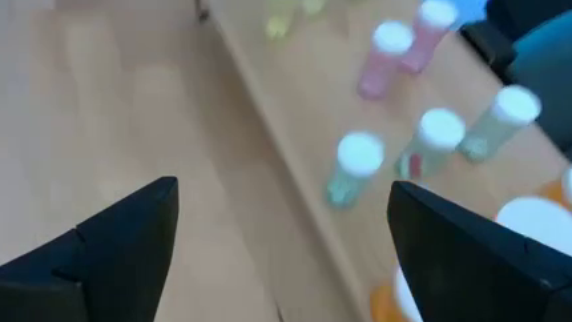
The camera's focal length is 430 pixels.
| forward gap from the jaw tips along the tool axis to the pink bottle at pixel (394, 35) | 20.8 cm |
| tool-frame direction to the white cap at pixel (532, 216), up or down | down |
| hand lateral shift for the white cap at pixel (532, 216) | right: 14.3 cm |
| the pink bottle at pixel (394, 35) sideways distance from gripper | right: 9.3 cm |
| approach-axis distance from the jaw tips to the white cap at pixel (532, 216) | 10.2 cm |
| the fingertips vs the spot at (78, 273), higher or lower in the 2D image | higher |
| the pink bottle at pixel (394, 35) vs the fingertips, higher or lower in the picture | higher |
